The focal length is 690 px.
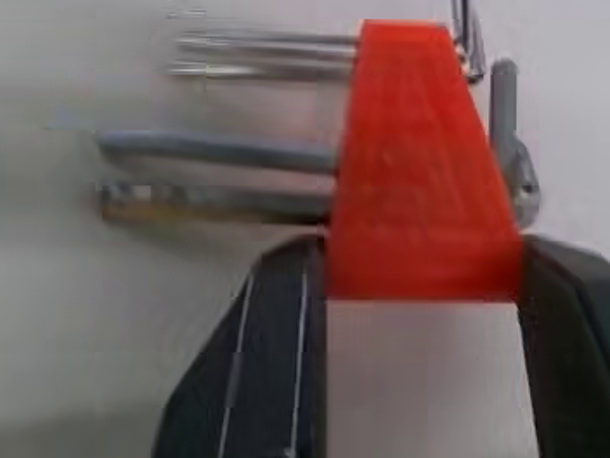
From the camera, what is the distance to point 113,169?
106 millimetres

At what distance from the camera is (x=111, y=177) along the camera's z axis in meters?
0.105

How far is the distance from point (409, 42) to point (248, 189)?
0.040 meters

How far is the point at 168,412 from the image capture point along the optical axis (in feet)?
0.214

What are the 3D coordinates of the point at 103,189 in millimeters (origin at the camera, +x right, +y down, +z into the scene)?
(-31, -6, 104)

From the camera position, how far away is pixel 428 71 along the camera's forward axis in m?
0.113

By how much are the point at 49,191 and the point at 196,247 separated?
23mm

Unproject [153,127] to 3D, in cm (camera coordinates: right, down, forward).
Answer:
(-2.4, -1.6, 10.9)

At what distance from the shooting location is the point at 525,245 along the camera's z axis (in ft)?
0.300

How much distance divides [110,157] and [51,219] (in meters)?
0.013

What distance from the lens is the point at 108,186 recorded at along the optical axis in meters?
0.104

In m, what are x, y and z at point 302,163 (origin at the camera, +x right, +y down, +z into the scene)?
(0.000, -0.011, 0.116)

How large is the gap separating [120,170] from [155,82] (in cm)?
1.7

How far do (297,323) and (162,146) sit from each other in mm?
47

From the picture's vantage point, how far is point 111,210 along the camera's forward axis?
0.334ft

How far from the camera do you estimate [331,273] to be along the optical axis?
0.093m

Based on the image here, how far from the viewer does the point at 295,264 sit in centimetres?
8.4

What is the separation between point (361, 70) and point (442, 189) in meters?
0.027
